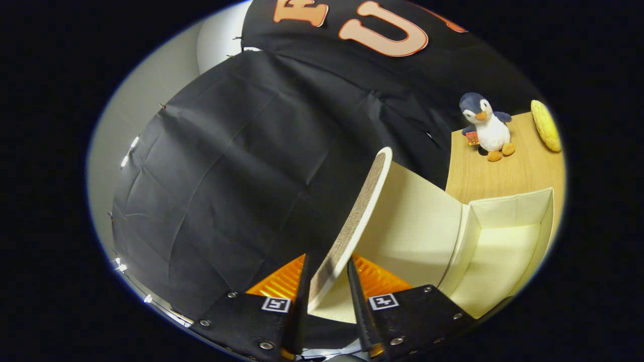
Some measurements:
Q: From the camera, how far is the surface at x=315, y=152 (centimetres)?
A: That's 67.9 centimetres.
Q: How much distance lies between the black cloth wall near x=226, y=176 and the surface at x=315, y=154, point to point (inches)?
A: Around 14.9 inches.
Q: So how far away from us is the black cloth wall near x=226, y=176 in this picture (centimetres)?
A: I'd estimate 55.8 centimetres.
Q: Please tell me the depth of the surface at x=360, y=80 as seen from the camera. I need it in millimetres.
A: That's 664 millimetres.
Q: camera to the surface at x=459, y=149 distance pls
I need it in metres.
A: It's roughly 0.454 metres from the lens.
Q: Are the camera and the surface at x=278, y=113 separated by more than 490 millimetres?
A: yes
